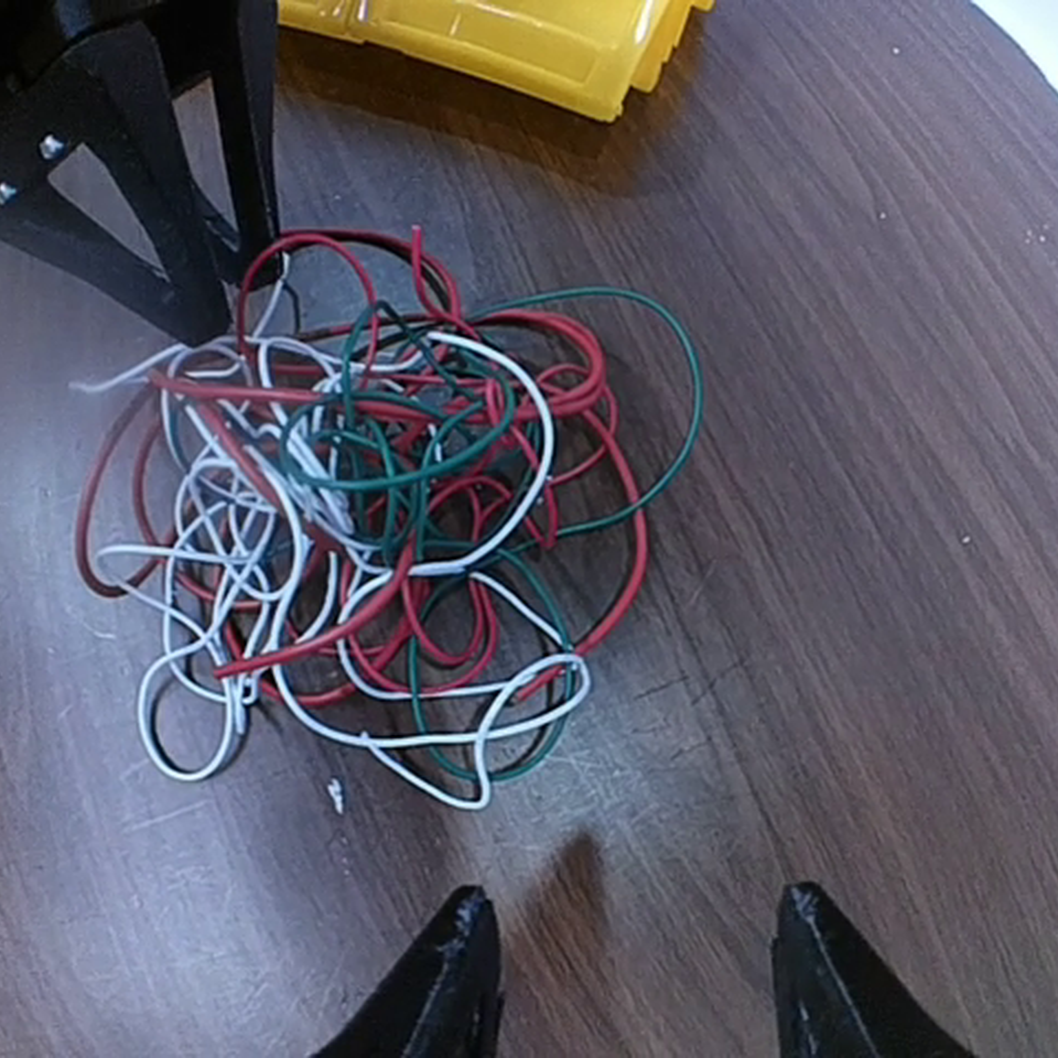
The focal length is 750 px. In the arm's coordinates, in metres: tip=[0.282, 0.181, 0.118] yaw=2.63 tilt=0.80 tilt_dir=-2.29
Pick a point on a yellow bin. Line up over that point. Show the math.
Yellow bin: pixel (574, 54)
Where the gripper would land: (555, 863)
Error right in the picture ≈ -0.007 m (measured parallel to the ground, though from here the point appears right of the landing spot)
Error up in the picture ≈ 0.269 m
Picture right, in the arm's axes = (cos(yaw), sin(yaw)) = (cos(2.63), sin(2.63)) = (-0.872, 0.490)
Picture up, in the arm's axes = (-sin(yaw), cos(yaw)) = (-0.490, -0.872)
Move = error right × picture right + error up × picture up = -0.007 × (-0.872, 0.490) + 0.269 × (-0.490, -0.872) = (-0.126, -0.238) m
New position = tip + move = (0.282, 0.181) + (-0.126, -0.238) = (0.156, -0.057) m
Length of the move = √((-0.126)² + (-0.238)²) = 0.269 m
Lined up before moving (within 0.02 m)? 0.269 ≥ 0.02, so no
